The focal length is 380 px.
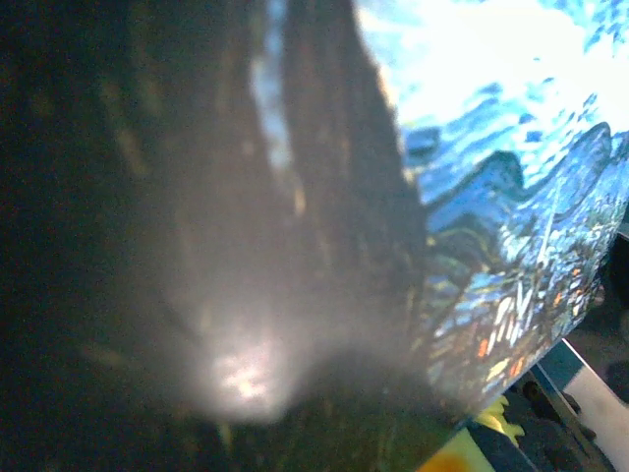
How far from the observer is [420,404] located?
0.175ft

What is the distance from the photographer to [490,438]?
0.057 metres
